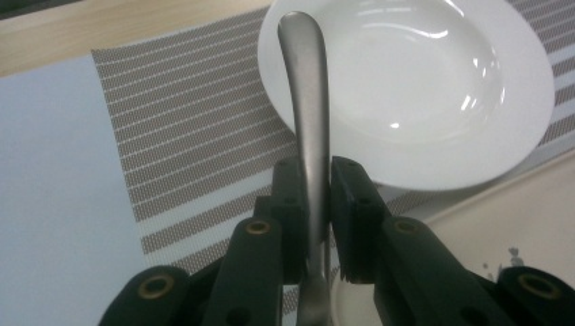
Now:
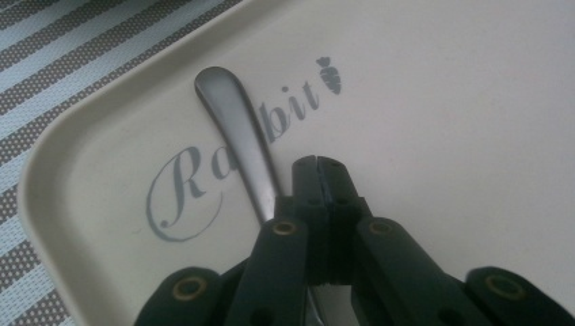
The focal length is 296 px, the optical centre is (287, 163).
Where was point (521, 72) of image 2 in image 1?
out of view
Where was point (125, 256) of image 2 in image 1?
out of view
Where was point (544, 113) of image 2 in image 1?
out of view
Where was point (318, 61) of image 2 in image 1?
[508, 249]
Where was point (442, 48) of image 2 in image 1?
out of view
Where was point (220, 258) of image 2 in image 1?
out of view
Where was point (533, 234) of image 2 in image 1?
out of view
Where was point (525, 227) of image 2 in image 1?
out of view
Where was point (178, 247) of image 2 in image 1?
out of view
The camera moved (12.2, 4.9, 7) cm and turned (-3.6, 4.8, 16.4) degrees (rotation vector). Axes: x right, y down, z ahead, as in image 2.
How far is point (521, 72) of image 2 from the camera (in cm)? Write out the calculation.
Match in image 1: out of view, so can't triangulate
Depth ~ 13.4 cm
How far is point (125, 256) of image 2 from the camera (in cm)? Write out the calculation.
Match in image 1: out of view, so can't triangulate
Depth ~ 10.6 cm
